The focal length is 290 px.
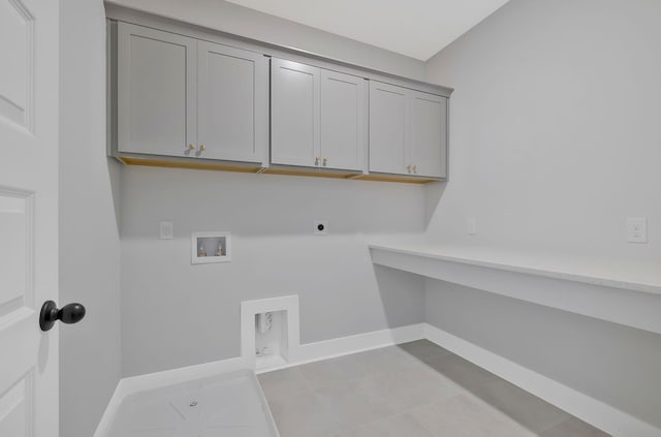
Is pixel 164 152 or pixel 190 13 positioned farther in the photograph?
pixel 190 13

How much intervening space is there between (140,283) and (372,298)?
68.5 inches

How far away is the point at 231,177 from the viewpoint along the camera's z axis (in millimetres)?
2084

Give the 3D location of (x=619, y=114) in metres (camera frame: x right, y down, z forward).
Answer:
(1.51, -0.54, 1.53)

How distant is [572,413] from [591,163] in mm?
1418

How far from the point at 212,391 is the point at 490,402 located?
5.58 feet

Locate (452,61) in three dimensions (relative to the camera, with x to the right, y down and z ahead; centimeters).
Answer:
(106, -135, 254)

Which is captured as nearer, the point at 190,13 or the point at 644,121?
the point at 644,121

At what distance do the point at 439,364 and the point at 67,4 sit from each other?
9.43 ft

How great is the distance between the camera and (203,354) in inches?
78.9

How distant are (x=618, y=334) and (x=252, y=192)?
2.29 m

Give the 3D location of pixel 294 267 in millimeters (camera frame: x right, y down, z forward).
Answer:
(-276, 376, 2275)

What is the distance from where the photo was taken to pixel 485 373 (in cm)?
211

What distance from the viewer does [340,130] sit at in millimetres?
2133

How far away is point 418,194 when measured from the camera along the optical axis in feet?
9.18

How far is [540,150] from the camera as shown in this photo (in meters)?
1.88

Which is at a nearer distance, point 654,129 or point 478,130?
point 654,129

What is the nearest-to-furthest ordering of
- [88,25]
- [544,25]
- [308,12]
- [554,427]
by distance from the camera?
[88,25]
[554,427]
[544,25]
[308,12]

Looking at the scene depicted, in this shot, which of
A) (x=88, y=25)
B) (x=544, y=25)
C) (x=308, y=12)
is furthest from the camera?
(x=308, y=12)

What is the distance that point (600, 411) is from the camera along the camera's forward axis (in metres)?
1.56

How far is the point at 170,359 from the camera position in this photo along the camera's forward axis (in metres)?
1.92

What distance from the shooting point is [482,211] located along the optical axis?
2.26m

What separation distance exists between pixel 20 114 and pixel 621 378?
252cm
